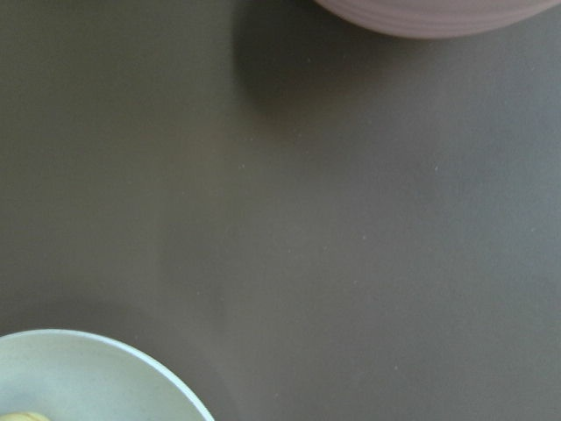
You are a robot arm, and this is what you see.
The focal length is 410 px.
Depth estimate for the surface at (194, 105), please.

9.6 inches

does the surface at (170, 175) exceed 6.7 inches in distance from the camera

yes

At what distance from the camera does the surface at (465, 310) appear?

8.6 inches

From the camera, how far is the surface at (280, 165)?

9.3 inches

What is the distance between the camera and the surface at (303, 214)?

9.1 inches

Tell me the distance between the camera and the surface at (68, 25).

10.1 inches

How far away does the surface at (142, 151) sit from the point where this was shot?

9.6 inches

